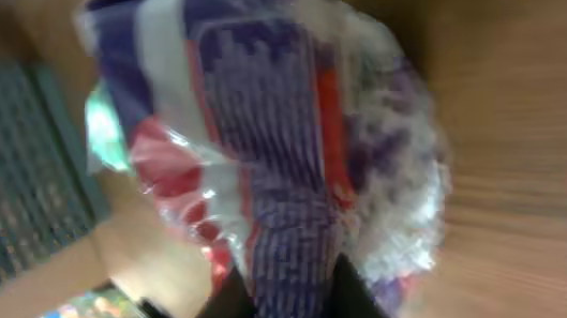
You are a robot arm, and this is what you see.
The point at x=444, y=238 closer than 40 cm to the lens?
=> Yes.
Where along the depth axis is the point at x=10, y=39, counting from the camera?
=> 71.2 cm.
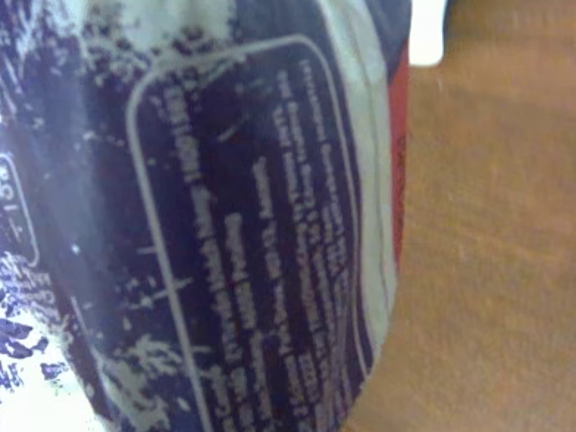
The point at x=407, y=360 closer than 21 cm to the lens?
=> No.
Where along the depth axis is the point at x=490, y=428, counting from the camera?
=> 29.6 cm.
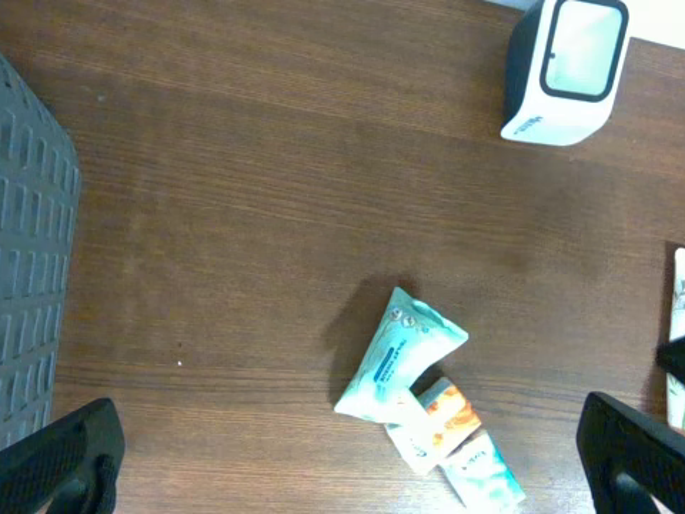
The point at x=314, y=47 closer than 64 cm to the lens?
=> Yes.
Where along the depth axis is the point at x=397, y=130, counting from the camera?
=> 45.4 cm.
